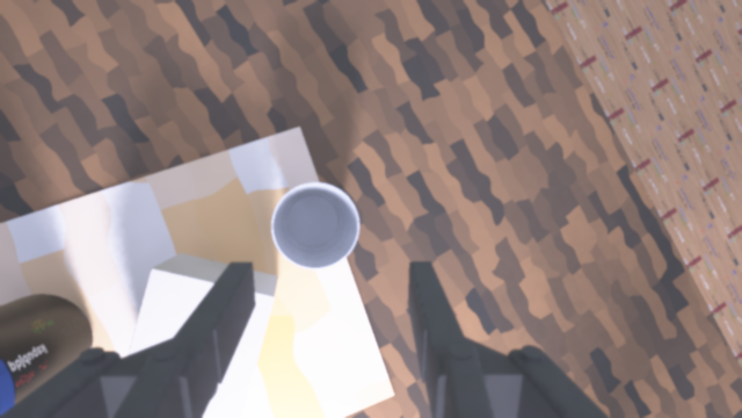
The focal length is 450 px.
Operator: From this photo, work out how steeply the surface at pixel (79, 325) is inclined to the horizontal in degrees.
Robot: around 90 deg
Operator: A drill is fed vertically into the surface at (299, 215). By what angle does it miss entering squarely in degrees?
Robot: around 0 deg
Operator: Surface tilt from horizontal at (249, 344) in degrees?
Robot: around 0 deg
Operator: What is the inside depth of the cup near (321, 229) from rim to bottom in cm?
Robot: around 6 centimeters
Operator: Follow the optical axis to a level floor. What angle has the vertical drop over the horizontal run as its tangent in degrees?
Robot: around 80 deg
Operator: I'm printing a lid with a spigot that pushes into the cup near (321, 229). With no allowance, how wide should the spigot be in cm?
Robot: around 6 centimeters
